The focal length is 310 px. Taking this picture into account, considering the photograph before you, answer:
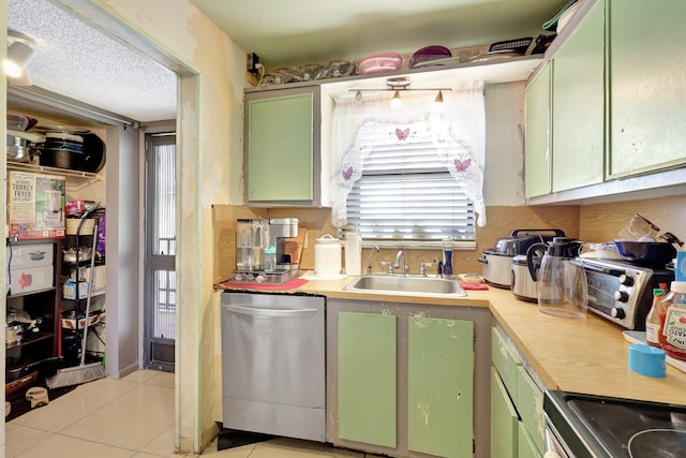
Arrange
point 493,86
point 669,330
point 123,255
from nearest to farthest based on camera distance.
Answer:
1. point 669,330
2. point 493,86
3. point 123,255

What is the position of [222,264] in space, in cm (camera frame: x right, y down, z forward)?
(-80, 23, 207)

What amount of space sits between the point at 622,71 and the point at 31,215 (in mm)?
3639

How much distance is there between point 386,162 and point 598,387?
1.84 meters

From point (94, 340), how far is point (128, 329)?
42cm

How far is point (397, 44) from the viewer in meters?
2.17

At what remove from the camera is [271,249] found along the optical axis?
2088 millimetres

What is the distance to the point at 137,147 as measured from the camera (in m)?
2.89

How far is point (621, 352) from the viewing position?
3.15 ft

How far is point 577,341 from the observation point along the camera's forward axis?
104 cm

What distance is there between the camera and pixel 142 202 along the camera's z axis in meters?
2.91

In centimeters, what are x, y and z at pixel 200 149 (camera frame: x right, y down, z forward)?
(-85, -47, 187)

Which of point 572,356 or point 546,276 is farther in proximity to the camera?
point 546,276

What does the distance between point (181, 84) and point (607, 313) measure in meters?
2.37

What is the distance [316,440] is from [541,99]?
90.0 inches

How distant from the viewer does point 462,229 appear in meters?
2.22

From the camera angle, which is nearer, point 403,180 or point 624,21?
point 624,21

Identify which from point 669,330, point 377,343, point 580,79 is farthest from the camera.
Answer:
point 377,343

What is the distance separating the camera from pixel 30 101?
226 cm

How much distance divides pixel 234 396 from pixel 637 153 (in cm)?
220

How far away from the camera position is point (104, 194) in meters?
2.88

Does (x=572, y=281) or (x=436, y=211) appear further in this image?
(x=436, y=211)

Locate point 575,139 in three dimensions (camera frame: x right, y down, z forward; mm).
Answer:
(980, -376, 1322)
